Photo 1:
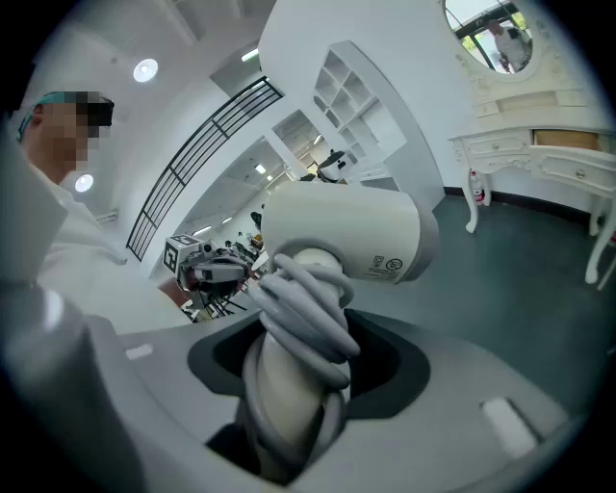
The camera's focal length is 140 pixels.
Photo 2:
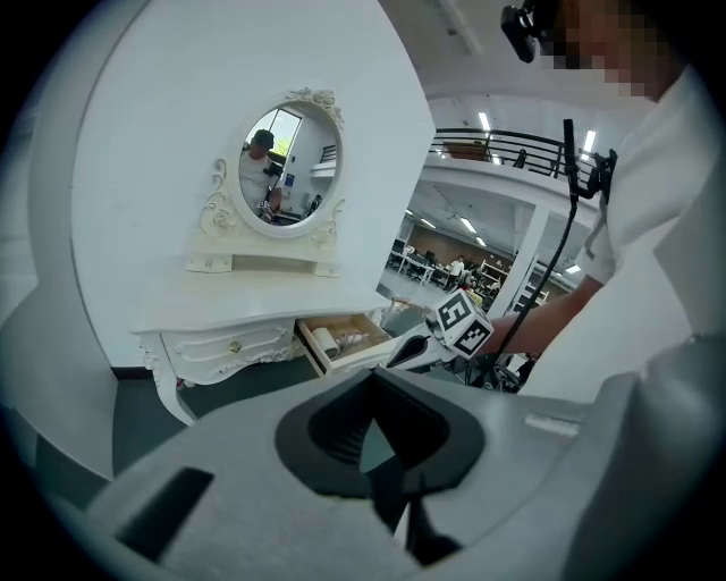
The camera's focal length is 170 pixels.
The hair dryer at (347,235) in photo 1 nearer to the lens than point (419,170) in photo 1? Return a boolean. True
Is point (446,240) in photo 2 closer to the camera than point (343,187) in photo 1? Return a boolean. False
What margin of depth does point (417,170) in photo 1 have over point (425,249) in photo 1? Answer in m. 1.097 m
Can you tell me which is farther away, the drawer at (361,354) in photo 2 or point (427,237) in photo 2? Point (427,237) in photo 2
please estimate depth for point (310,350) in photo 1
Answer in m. 0.073 m
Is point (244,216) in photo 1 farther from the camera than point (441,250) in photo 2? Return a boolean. False
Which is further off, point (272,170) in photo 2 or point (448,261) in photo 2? Point (448,261) in photo 2
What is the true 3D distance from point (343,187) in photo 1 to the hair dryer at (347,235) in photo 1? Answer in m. 0.042 m
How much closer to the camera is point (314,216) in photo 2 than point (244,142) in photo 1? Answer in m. 1.885 m
